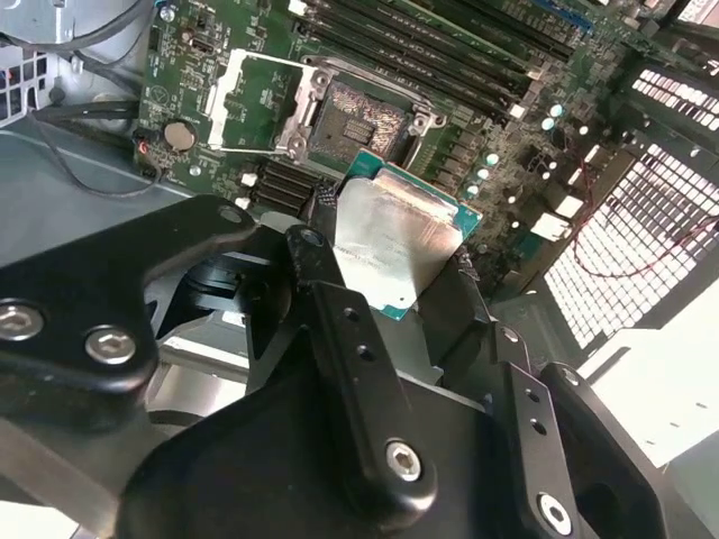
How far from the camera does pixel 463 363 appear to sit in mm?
115

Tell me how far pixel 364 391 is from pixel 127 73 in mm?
319

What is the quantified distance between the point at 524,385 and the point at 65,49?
0.258m

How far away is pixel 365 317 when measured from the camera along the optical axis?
8.7 centimetres

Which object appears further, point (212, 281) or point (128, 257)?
point (212, 281)

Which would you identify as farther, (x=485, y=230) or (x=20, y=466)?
(x=485, y=230)

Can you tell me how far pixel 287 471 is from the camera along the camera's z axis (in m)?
0.061

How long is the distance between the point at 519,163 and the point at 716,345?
0.312 metres

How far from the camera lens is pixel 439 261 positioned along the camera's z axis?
14.9 centimetres

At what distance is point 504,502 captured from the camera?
6.8cm

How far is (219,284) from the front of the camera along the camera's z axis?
0.346 ft

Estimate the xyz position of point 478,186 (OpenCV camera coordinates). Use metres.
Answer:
(0.087, -0.058, 0.322)

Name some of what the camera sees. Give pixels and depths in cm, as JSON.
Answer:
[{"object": "cpu cover", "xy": [256, 101], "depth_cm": 29.6}]

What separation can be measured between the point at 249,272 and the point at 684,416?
60.2 centimetres

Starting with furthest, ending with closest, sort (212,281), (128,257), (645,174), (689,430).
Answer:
(689,430) → (645,174) → (212,281) → (128,257)

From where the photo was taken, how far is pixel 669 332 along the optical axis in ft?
0.711

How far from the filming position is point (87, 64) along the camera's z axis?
0.973 feet

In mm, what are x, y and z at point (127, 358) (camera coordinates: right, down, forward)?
(-32, 13, 61)
